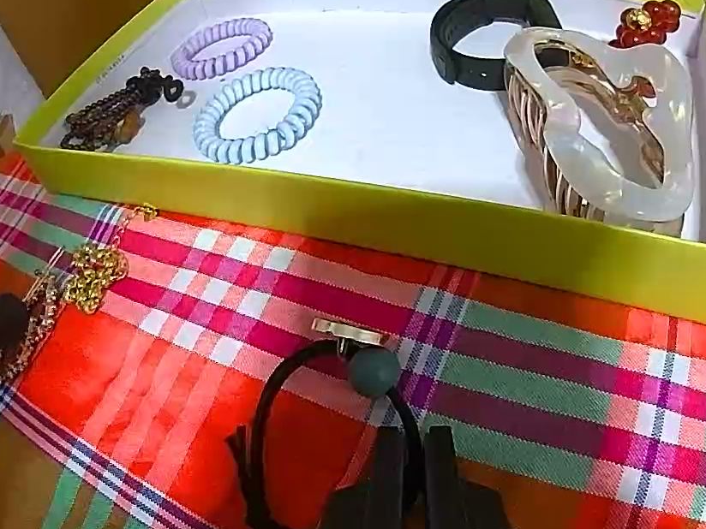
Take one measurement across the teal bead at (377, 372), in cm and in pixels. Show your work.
True size: about 1.3 cm
Edges: (347, 372), (399, 372)
Size in the image = 399 - 347 = 52 px
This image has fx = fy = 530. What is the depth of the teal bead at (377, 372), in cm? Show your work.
Depth = focal length * true size / size in the image = 530 * 1.3 / 52 = 13.2 cm
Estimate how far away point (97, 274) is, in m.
0.173
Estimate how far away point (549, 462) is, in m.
0.121
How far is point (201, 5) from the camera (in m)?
0.255
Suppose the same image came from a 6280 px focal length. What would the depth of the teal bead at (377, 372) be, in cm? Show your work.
Depth = focal length * true size / size in the image = 6280 * 1.3 / 52 = 157.0 cm
